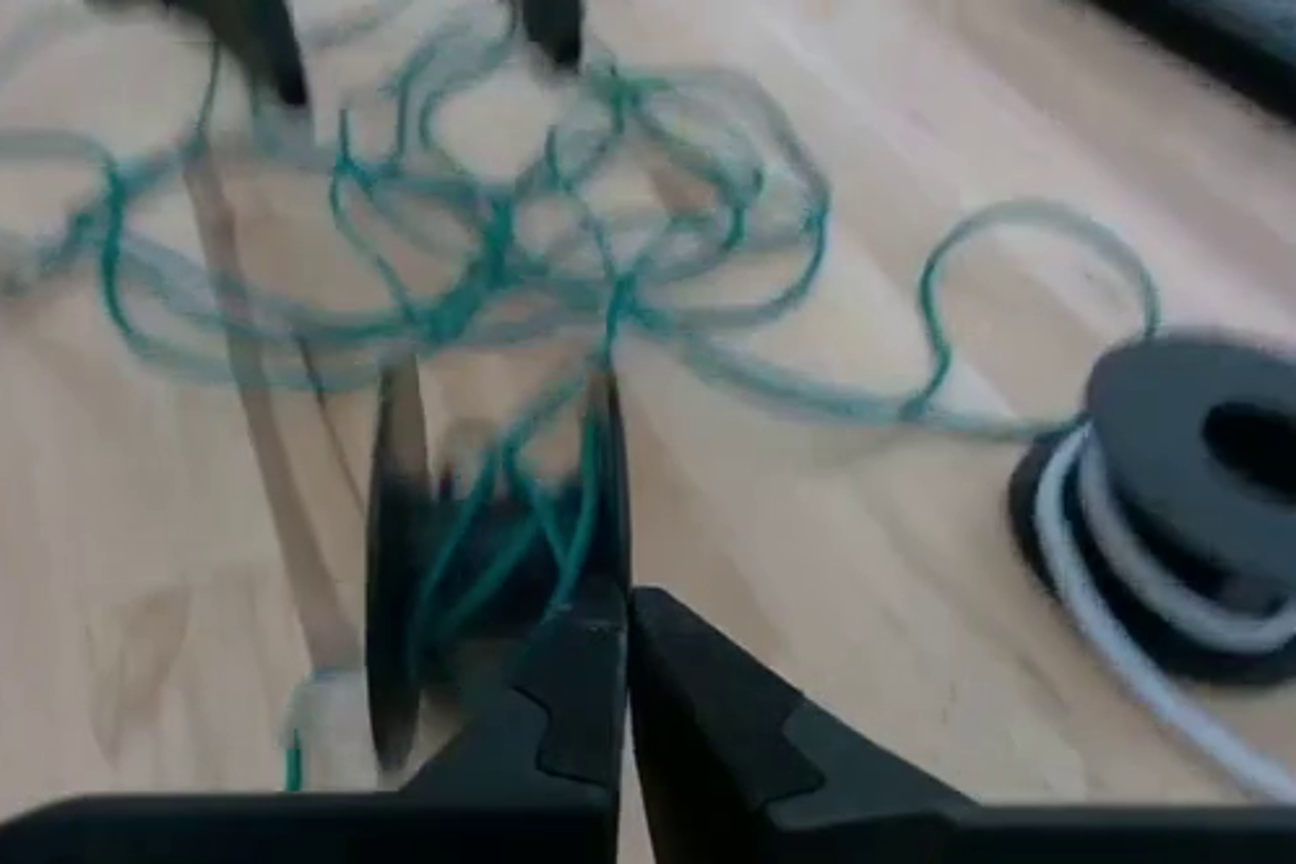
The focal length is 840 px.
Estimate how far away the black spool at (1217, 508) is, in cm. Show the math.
Actual size: about 7.2 cm
Edge pixels: (1217, 337), (1217, 683)
Apparent size = 683 - 337 = 346 px
Depth = focal length * actual size / apparent size = 840 * 7.2 / 346 = 17.5 cm
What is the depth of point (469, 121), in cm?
27.7
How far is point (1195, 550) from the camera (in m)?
0.15
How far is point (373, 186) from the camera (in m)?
0.25
